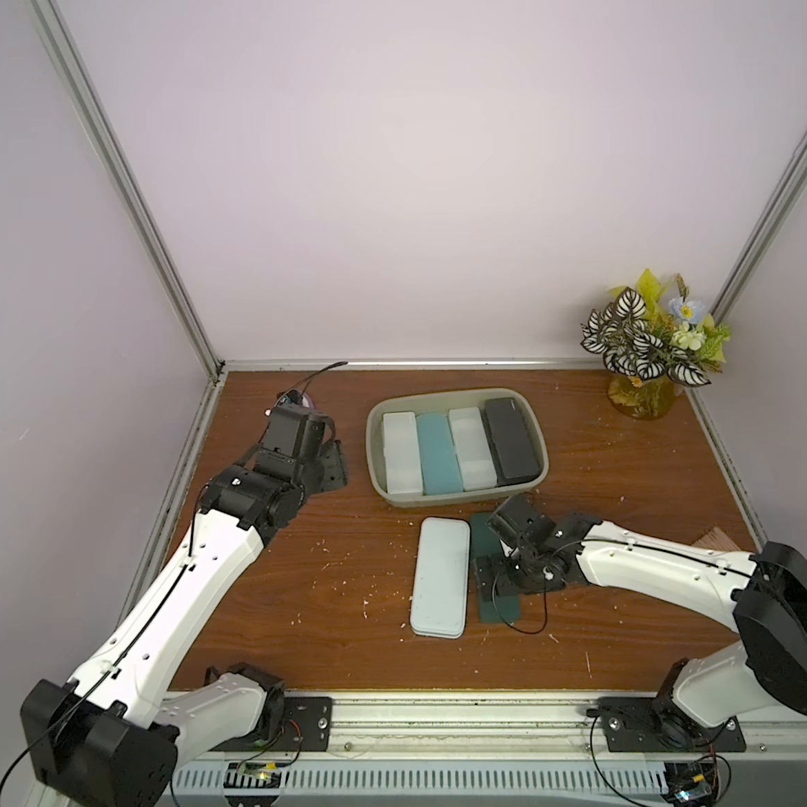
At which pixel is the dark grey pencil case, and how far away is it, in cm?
(515, 455), 101.0 cm
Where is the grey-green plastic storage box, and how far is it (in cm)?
(471, 443), 105.6 cm
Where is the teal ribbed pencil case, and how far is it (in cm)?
(440, 463), 103.5 cm
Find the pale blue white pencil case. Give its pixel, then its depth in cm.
(442, 551), 90.3 cm
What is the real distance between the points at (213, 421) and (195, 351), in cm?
18.4
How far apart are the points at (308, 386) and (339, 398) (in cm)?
47.6
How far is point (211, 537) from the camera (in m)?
0.485
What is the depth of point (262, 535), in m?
0.512
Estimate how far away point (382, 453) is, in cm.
100.9
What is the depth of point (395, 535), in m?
0.954
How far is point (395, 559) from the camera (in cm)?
92.2
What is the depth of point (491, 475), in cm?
100.1
